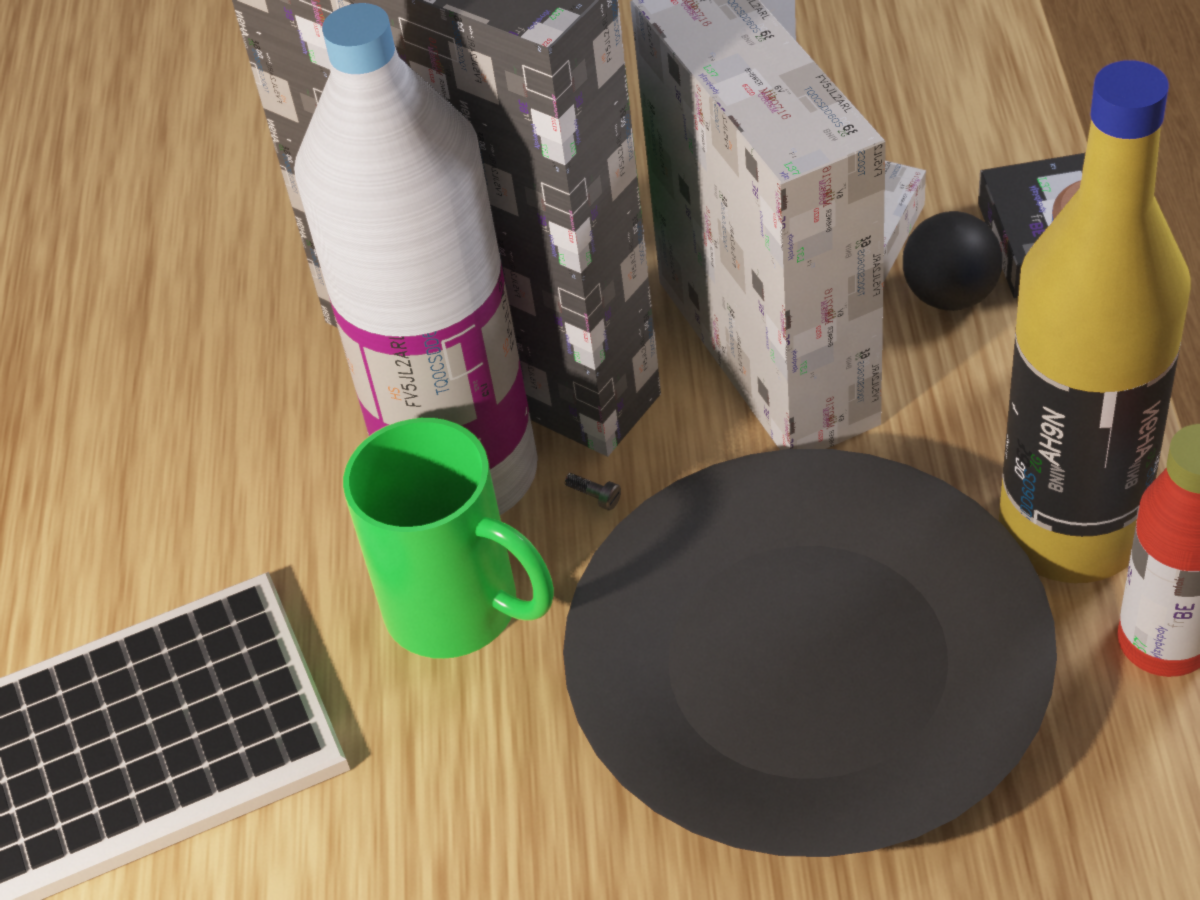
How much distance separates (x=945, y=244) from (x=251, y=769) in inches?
18.71

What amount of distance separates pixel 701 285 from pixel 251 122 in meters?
0.376

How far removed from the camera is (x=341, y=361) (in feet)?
3.936

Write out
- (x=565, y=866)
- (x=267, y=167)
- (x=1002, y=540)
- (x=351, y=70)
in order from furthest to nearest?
1. (x=267, y=167)
2. (x=1002, y=540)
3. (x=565, y=866)
4. (x=351, y=70)

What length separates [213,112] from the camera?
4.450 feet

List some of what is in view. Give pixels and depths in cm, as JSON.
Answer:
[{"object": "mug", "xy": [449, 559], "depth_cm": 99.6}, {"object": "bottle", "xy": [412, 250], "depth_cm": 95.0}]

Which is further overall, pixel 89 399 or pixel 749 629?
pixel 89 399

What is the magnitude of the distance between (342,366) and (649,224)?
20.9cm

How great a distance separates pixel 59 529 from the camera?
3.735 feet

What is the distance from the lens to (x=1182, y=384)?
2.063 m

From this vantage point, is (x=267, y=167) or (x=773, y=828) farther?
(x=267, y=167)

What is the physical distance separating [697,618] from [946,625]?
0.417 feet

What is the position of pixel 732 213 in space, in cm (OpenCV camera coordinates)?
(6.8, -12.1, 103.8)

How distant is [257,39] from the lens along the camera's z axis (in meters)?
1.048

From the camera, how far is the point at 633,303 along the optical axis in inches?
42.65

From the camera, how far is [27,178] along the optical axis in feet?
4.369

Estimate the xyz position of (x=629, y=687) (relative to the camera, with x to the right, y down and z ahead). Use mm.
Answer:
(15, 119, 1022)

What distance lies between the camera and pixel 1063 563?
1.039 metres
